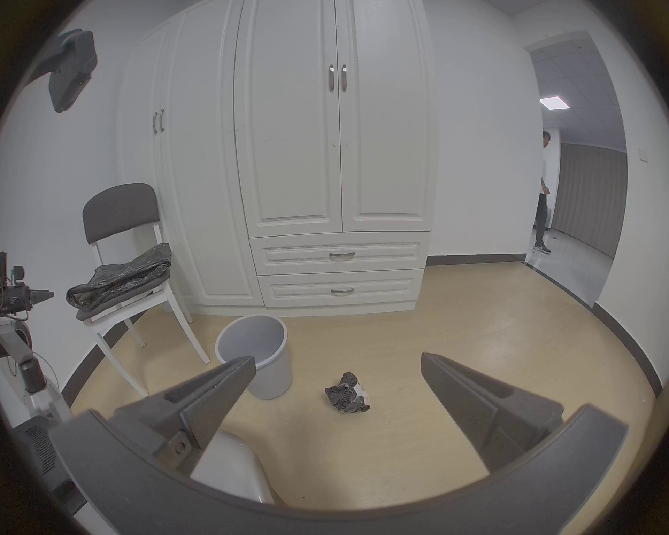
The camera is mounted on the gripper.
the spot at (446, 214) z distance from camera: 125 centimetres.
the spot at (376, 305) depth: 92 centimetres.
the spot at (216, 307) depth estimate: 90 centimetres.
